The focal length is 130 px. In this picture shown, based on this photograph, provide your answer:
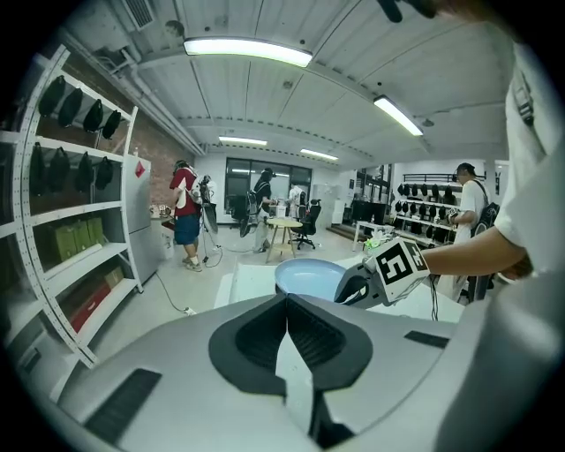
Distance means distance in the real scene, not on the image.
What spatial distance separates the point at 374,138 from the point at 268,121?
2.584 meters

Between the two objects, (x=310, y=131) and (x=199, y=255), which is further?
(x=310, y=131)

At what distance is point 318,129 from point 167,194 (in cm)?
391.6

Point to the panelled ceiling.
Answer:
[291,97]

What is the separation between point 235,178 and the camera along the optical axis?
183.58 inches

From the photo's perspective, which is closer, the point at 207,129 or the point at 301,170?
the point at 207,129

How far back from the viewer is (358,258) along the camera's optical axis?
0.696 m

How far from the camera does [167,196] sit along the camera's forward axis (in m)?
2.510

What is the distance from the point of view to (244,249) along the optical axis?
2.719 metres

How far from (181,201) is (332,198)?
201.48 inches

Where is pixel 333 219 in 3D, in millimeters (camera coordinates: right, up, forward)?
(2046, 375, 5470)

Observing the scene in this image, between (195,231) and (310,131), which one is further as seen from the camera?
(310,131)

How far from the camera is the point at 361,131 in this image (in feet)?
8.097

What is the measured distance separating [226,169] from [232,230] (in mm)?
2332

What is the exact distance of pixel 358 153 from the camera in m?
3.577

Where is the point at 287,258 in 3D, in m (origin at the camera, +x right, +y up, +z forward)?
(0.047, -0.577, 2.526)

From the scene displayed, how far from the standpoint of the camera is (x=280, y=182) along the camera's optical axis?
5008 mm

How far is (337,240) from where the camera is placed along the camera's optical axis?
3992 millimetres
